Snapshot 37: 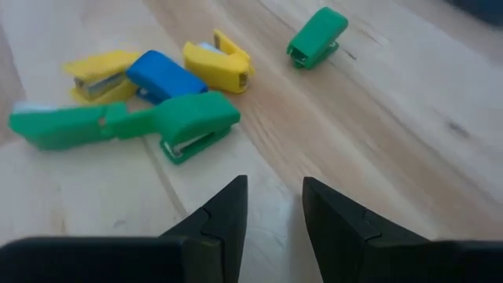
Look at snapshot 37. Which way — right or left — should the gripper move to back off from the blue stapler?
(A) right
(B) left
A
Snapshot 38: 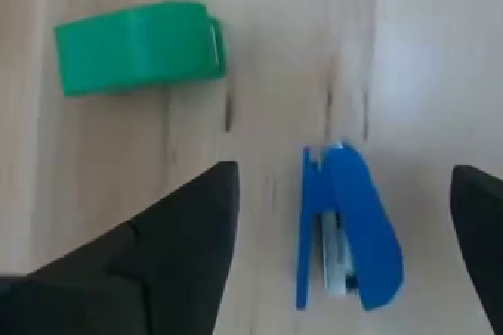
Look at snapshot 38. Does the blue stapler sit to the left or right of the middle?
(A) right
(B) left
A
